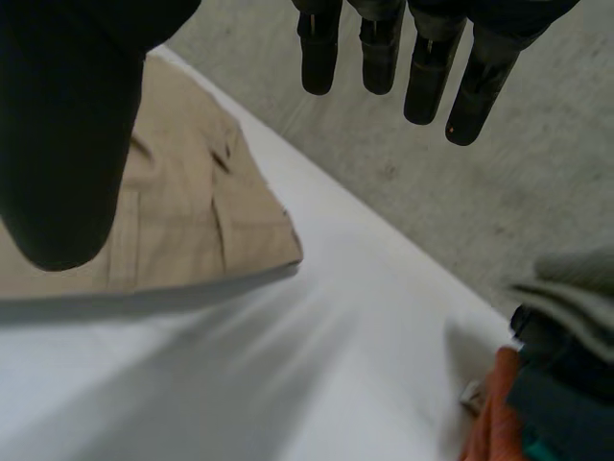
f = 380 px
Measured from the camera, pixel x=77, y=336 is 197 millimeters away.
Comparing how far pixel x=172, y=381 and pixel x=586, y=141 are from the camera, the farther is pixel x=586, y=141.
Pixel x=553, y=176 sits 561 millimeters from the camera.
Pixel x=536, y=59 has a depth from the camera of 542 millimeters.
